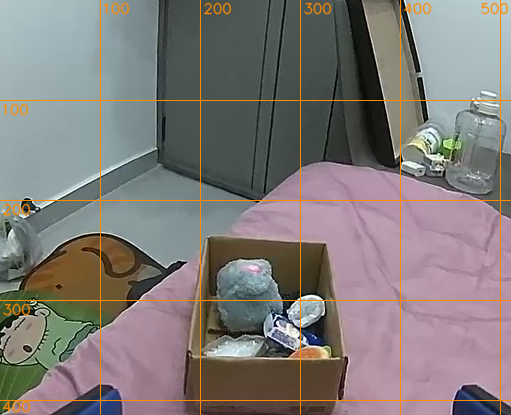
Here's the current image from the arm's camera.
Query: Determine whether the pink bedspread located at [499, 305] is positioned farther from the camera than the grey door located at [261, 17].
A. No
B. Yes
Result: A.
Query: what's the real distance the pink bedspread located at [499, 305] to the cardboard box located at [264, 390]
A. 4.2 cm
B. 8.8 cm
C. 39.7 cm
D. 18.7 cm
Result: C.
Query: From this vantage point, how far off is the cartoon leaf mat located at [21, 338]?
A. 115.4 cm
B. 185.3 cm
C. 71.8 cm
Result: A.
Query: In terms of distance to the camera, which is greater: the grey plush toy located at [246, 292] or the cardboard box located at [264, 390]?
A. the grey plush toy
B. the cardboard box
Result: A.
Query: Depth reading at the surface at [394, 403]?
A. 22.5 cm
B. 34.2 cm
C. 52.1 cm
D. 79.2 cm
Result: C.
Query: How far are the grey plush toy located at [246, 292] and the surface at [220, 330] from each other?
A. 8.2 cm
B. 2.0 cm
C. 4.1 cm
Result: A.
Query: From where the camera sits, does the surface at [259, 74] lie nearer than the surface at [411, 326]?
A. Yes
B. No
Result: B.
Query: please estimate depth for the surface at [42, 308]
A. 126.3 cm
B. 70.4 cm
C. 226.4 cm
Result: A.
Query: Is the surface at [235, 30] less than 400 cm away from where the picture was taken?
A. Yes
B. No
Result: A.
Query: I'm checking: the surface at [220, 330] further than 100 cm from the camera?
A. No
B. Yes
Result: A.
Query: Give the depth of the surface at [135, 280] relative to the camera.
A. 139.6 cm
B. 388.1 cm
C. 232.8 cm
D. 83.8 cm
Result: A.
